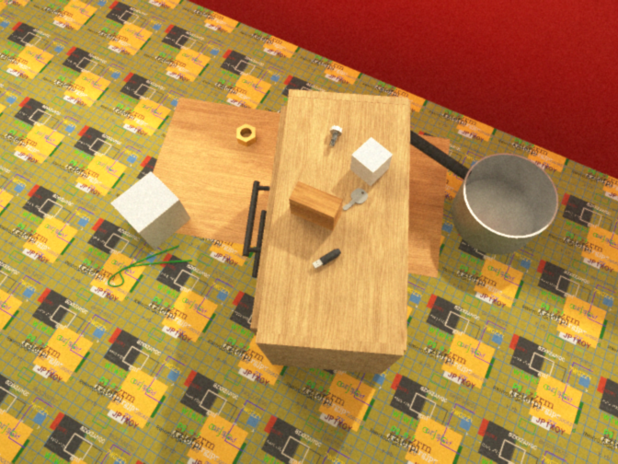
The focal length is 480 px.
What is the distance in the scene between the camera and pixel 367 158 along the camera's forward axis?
670 millimetres

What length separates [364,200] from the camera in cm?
68.7

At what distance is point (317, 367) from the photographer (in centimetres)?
82.2

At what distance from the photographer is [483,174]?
943 millimetres

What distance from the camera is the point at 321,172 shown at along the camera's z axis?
70.9 centimetres

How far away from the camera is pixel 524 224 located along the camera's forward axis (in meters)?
0.925

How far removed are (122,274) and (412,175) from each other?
599 millimetres

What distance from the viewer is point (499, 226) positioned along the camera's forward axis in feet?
3.032

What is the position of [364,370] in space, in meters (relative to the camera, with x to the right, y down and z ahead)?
(0.094, 0.233, 0.800)

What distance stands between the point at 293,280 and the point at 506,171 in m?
0.530

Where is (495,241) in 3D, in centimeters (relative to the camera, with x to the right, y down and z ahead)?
(33.7, 1.7, 85.2)

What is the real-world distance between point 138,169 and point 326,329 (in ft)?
1.914

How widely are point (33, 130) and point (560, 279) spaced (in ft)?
3.647

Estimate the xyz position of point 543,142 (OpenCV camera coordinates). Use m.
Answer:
(0.618, -0.236, 1.235)

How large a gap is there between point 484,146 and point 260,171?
1.551ft

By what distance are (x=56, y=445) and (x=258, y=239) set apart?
1.548 ft

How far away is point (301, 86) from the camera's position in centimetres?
106.4

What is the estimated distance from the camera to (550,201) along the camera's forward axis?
2.845 feet
